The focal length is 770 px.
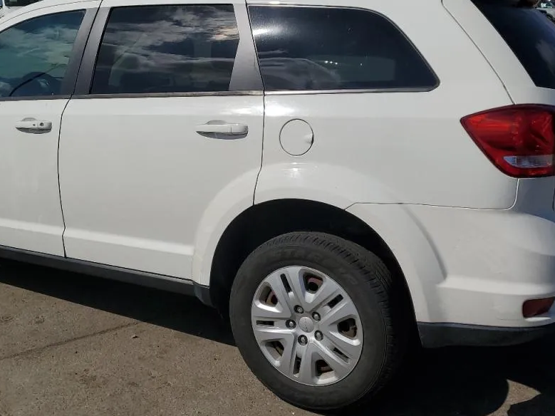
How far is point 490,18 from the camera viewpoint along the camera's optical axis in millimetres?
3192

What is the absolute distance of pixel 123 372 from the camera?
3.71 meters

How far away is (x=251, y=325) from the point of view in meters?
3.42

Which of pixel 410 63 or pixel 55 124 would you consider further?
pixel 55 124

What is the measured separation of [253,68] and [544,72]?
121 centimetres

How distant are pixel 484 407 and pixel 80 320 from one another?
7.12 ft

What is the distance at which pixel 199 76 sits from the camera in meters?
3.59

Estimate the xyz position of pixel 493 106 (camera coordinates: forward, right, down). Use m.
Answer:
(2.95, 0.81, -0.38)

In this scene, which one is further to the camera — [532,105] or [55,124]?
[55,124]

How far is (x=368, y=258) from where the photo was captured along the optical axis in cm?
314

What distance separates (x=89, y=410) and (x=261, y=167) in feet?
4.29

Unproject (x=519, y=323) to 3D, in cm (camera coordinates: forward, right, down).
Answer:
(301, 91, 43)

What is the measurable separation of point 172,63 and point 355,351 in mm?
1606

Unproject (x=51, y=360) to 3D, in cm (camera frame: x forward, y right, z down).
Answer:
(380, -113, 76)

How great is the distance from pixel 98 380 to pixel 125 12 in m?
1.84

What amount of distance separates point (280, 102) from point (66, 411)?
5.36ft

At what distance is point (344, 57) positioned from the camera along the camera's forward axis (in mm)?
3275

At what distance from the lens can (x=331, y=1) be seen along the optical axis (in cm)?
332

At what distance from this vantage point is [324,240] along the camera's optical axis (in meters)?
3.22

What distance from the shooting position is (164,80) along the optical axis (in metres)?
3.68

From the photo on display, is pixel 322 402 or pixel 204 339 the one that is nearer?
pixel 322 402
